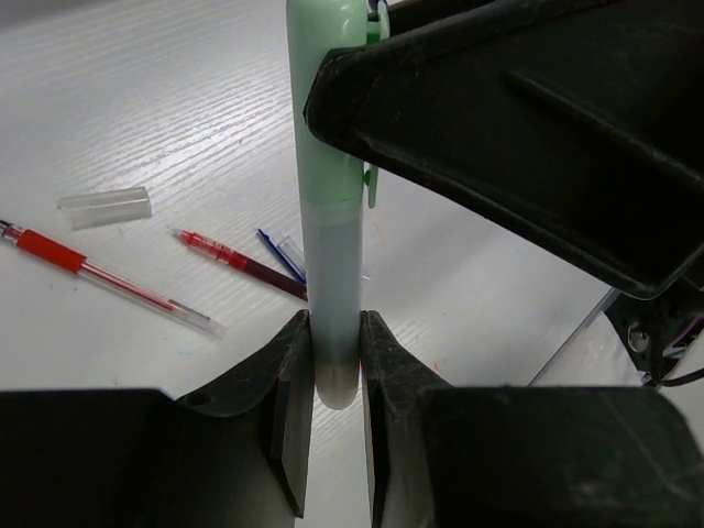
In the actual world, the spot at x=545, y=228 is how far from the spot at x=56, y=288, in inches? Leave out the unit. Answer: 9.3
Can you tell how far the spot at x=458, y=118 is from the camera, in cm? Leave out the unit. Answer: 7.6
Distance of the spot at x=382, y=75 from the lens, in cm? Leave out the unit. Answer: 7.1
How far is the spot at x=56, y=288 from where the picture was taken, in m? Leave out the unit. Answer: 0.220
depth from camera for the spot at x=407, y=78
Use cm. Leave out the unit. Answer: 7.2
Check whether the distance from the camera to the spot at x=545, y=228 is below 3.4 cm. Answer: No.
